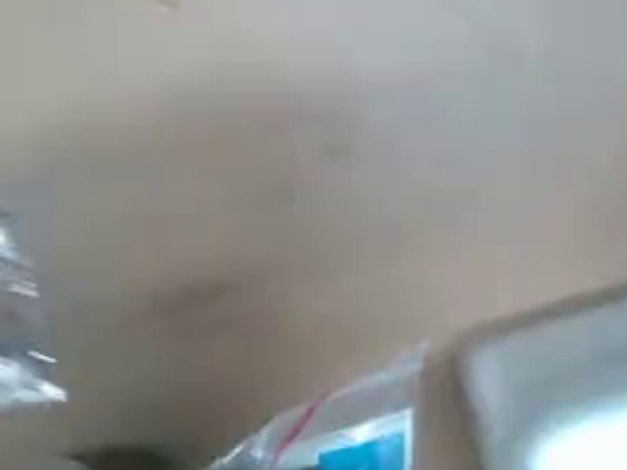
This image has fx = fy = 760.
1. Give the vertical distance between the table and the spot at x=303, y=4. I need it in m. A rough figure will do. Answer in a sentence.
Its height is 0.00 m.
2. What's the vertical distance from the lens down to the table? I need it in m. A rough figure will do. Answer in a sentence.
The camera is at 0.36 m.
